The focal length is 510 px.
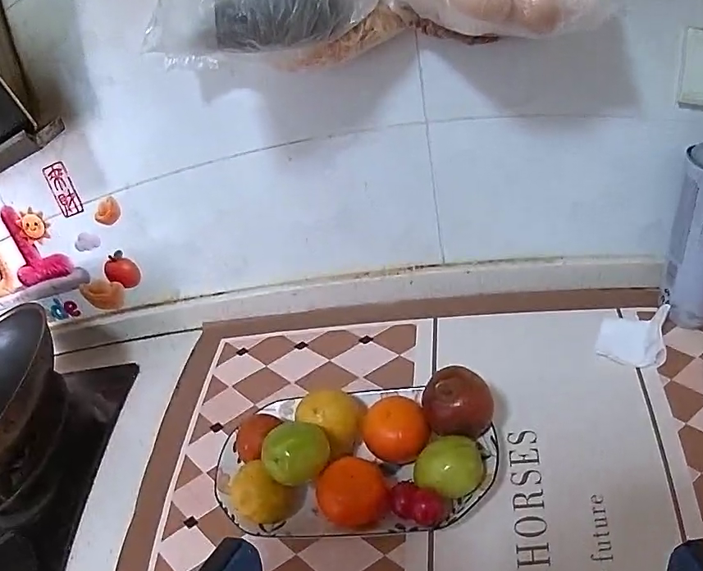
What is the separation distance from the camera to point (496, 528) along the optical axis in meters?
0.392

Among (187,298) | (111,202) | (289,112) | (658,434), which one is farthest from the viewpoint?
(187,298)

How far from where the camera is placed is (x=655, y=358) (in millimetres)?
478

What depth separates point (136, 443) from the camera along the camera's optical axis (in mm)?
585

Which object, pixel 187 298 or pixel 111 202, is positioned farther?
pixel 187 298

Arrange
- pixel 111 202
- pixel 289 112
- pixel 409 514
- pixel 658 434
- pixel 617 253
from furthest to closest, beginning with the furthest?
pixel 111 202
pixel 617 253
pixel 289 112
pixel 658 434
pixel 409 514

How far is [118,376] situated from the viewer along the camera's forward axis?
69.6 centimetres

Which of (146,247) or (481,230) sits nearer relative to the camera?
(481,230)

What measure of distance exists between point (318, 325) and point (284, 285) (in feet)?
0.240

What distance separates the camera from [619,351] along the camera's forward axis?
504 millimetres

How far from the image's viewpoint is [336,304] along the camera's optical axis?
67.7cm

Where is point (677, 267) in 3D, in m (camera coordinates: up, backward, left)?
(0.037, -0.493, -0.365)

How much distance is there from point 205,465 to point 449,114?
0.459 meters

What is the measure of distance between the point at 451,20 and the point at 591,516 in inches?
17.61

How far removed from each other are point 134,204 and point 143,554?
0.420m

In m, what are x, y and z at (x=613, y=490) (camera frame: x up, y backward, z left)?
(-0.182, -0.388, -0.237)

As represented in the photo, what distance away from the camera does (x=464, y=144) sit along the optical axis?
0.528 meters

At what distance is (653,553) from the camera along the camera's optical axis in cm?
32.9

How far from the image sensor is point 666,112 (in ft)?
1.482

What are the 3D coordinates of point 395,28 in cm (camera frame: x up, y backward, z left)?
(24.1, -42.9, -2.7)

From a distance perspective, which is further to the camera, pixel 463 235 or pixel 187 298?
pixel 187 298

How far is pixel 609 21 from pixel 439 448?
444 millimetres

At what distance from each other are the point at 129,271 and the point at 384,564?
537 mm
